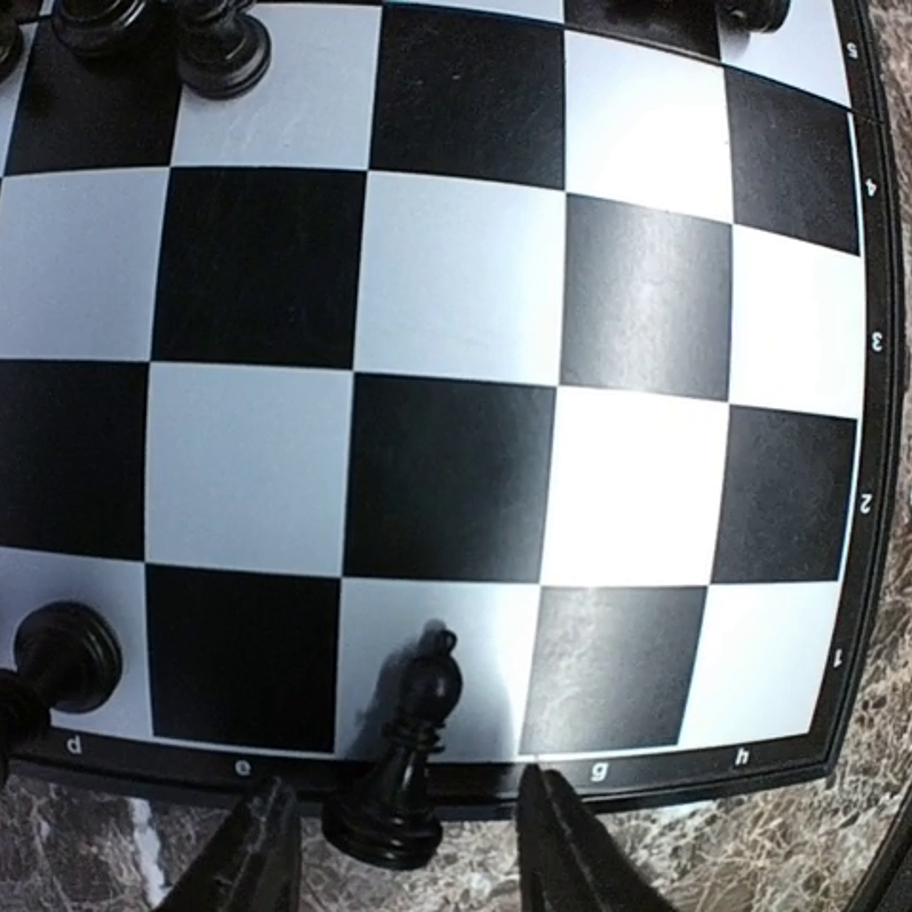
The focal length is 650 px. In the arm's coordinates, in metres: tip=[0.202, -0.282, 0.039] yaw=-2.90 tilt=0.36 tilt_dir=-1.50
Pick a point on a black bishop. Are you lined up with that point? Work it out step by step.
Black bishop: pixel (409, 759)
Spot straight below the gripper: (410, 804)
Error right in the picture ≈ 0.000 m
Error up in the picture ≈ 0.007 m
Picture right, in the arm's axes = (cos(yaw), sin(yaw)) = (cos(-2.90), sin(-2.90)) = (-0.971, -0.239)
Picture up, in the arm's axes = (-sin(yaw), cos(yaw)) = (0.239, -0.971)
Move = error right * picture right + error up * picture up = 0.000 * (-0.971, -0.239) + 0.007 * (0.239, -0.971) = (0.002, -0.007) m
New position = tip + move = (0.202, -0.282) + (0.002, -0.007) = (0.204, -0.289) m
Distance to move = sqrt(0.002^2 + (-0.007)^2) = 0.007 m
Lined up (within 0.02 m)? 0.007 < 0.02, so yes
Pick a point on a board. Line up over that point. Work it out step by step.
Board: pixel (648, 485)
Spot straight below the gripper: (410, 804)
Error right in the picture ≈ 0.040 m
Error up in the picture ≈ 0.048 m
Picture right, in the arm's axes = (cos(yaw), sin(yaw)) = (cos(-2.90), sin(-2.90)) = (-0.971, -0.239)
Picture up, in the arm's axes = (-sin(yaw), cos(yaw)) = (0.239, -0.971)
Move = error right * picture right + error up * picture up = 0.040 * (-0.971, -0.239) + 0.048 * (0.239, -0.971) = (-0.027, -0.056) m
New position = tip + move = (0.202, -0.282) + (-0.027, -0.056) = (0.175, -0.338) m
Distance to move = sqrt((-0.027)^2 + (-0.056)^2) = 0.062 m
Lined up already (within 0.02 m)? 0.062 >= 0.02, so no
